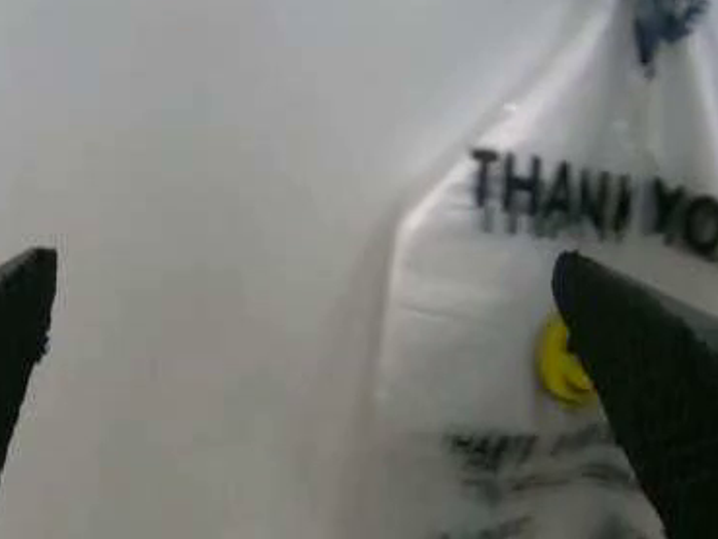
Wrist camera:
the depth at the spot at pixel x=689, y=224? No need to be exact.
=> 488 mm.
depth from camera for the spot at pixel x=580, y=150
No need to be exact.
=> 461 mm.
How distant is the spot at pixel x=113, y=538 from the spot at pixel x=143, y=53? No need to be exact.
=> 280 mm.
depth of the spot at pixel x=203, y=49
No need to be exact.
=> 411 mm.
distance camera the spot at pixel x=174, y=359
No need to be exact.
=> 451 mm.
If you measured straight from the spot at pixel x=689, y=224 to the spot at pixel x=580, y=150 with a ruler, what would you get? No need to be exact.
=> 93 mm.
